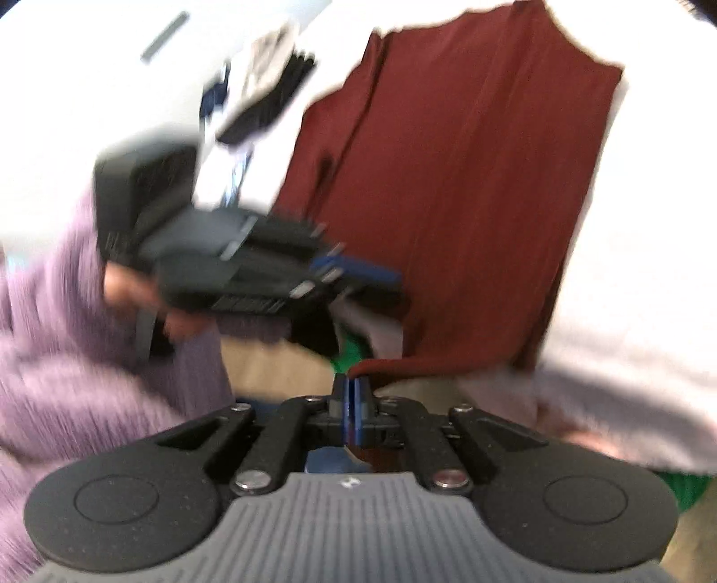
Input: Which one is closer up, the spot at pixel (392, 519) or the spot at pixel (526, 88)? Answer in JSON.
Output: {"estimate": "spot at pixel (392, 519)"}
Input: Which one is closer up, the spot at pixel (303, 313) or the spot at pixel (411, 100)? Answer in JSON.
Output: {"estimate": "spot at pixel (303, 313)"}
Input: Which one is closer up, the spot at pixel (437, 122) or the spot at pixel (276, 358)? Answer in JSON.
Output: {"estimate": "spot at pixel (437, 122)"}
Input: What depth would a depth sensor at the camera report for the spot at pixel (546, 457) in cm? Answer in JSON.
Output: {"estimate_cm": 5.8}
